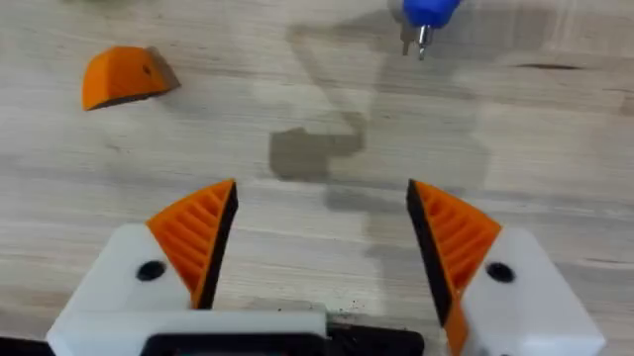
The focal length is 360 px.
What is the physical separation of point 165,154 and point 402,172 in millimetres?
223

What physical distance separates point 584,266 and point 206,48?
16.38 inches

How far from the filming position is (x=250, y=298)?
389 mm

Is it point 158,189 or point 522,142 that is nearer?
point 522,142

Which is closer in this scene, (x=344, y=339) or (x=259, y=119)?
(x=259, y=119)

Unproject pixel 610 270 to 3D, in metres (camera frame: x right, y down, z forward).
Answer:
(0.288, 0.098, 0.361)

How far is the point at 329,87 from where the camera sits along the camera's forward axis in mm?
318

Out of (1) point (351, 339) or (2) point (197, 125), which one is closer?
(2) point (197, 125)

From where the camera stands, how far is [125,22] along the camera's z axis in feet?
1.010

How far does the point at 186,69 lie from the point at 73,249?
23.0 centimetres

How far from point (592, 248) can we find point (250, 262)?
0.341 metres

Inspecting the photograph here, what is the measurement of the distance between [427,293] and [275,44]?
0.288m

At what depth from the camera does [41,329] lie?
412 millimetres

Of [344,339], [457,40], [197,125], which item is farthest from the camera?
[344,339]

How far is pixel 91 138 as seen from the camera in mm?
341

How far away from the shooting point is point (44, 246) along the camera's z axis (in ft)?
1.242

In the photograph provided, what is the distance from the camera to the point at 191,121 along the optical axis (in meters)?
0.332

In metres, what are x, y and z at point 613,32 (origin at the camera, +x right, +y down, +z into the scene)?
(0.238, -0.115, 0.295)

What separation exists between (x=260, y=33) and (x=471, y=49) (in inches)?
7.00

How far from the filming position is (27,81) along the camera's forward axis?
1.071 ft

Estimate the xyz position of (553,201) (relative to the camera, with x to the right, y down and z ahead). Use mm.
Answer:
(219, 27, 341)

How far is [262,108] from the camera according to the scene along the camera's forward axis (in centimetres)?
32.6

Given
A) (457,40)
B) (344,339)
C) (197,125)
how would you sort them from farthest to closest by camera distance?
1. (344,339)
2. (197,125)
3. (457,40)
